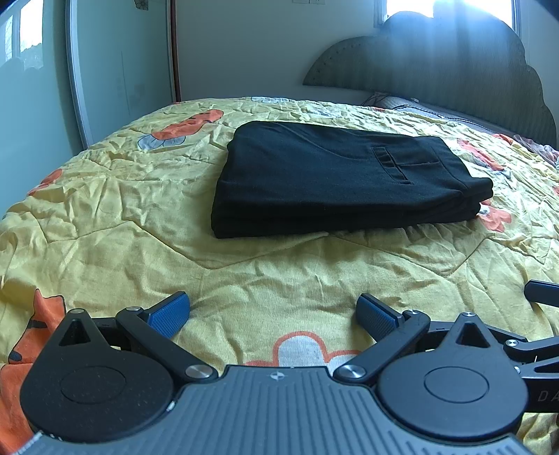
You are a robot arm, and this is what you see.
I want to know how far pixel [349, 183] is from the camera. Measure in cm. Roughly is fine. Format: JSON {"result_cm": 22}
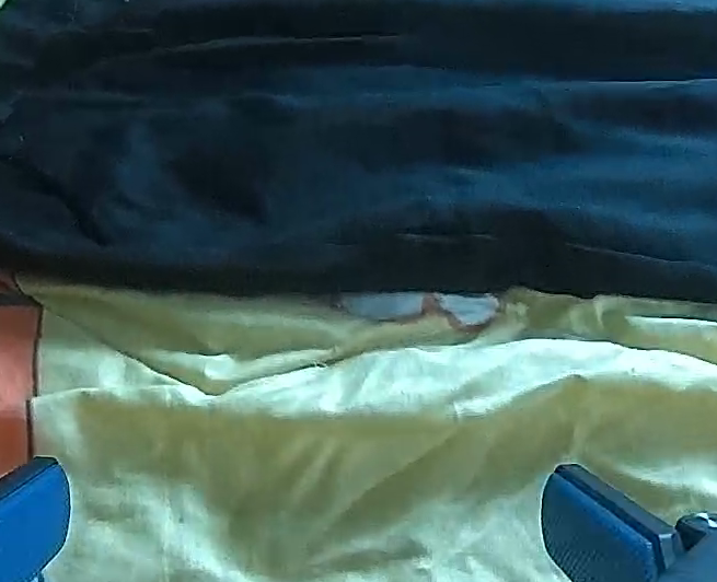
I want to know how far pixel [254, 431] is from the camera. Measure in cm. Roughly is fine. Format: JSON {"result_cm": 21}
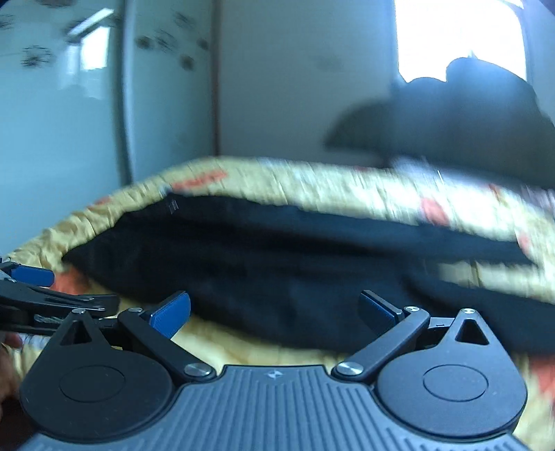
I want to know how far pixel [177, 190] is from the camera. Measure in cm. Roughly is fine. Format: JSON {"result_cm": 62}
